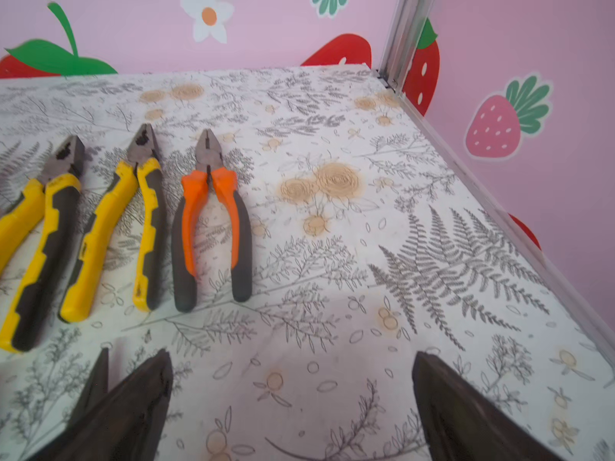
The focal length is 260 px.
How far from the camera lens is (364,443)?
12.8cm

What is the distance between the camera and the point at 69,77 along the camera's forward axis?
311 mm

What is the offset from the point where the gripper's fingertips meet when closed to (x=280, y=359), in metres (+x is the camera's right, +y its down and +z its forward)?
(-0.009, 0.018, 0.049)

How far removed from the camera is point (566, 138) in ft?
0.774

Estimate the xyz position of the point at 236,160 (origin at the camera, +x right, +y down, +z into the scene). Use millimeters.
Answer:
(-69, -63, 243)

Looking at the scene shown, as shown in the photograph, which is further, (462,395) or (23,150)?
(23,150)

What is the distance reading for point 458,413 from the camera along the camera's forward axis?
8.0cm

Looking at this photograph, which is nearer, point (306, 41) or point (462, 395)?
point (462, 395)

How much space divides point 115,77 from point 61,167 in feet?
0.652

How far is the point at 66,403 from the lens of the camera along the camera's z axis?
0.403ft

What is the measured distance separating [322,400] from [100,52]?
18.02 inches

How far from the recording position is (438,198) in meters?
0.242

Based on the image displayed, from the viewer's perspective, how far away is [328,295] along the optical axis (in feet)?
0.567

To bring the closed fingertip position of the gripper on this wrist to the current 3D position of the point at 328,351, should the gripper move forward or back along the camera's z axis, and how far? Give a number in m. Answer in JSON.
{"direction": "forward", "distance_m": 0.055}

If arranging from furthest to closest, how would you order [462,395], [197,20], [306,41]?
[306,41] > [197,20] > [462,395]

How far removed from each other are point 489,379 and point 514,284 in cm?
7.4

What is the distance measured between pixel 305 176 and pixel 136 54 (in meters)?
0.308

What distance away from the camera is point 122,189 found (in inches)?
7.40

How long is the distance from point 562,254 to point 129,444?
322 mm

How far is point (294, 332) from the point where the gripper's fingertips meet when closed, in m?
0.060

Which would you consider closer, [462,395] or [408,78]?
[462,395]

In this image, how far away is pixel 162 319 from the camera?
0.495 feet

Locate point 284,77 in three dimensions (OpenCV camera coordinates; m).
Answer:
(-0.033, -0.202, 0.361)

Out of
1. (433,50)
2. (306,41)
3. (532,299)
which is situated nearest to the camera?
(532,299)

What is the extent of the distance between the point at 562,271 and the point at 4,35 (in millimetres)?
643

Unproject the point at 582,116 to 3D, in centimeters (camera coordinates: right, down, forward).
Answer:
(22.0, -8.6, 22.5)

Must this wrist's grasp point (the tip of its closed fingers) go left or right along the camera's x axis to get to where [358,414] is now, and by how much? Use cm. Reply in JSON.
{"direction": "right", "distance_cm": 3.2}
